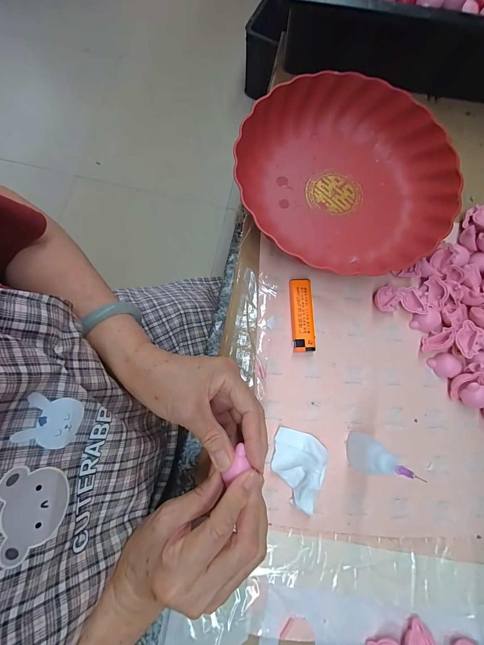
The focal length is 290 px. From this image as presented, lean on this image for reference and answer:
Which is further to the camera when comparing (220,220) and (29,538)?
(220,220)

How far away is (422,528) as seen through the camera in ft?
0.97

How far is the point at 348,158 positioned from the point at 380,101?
6.9 centimetres

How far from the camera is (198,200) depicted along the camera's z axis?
1241mm

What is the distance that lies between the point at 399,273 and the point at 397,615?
0.34 metres

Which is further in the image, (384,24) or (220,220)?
(220,220)

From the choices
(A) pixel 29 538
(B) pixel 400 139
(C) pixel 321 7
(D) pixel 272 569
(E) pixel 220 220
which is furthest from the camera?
(E) pixel 220 220

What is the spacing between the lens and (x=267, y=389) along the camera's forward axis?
312 millimetres

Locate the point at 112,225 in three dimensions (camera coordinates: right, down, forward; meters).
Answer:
(-0.587, -0.440, 1.330)

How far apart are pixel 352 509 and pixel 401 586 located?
7.8cm

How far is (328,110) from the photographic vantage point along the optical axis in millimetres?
378

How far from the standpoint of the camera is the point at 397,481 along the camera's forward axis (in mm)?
303

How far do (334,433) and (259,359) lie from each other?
109 millimetres

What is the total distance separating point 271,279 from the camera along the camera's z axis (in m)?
0.34

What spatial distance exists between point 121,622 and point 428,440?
32.0cm

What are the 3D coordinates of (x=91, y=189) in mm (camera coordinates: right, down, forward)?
(-640, -564, 1251)

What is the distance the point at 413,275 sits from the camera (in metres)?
0.34

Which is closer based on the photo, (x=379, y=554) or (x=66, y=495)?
(x=66, y=495)

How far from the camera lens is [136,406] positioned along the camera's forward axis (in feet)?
0.88

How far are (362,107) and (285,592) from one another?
0.55 m

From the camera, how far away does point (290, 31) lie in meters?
0.36

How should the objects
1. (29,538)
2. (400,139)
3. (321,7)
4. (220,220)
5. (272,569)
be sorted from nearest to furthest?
1. (29,538)
2. (272,569)
3. (321,7)
4. (400,139)
5. (220,220)

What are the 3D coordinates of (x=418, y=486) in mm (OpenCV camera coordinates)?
(181, 168, 301)
